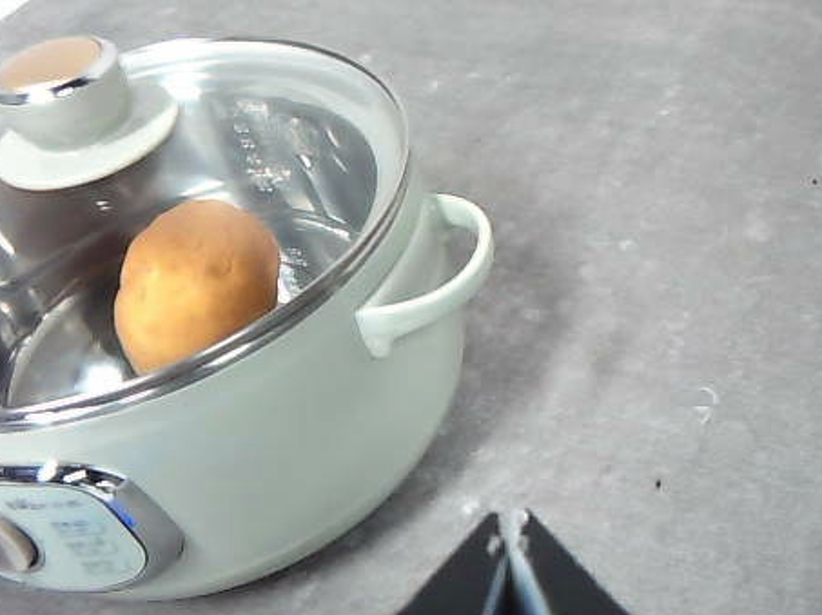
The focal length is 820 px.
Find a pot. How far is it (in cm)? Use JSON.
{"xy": [73, 472], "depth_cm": 26.7}
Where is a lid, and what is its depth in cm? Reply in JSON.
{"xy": [93, 140], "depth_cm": 29.5}
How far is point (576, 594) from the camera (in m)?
0.100
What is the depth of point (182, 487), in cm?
28.4
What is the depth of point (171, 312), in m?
0.337
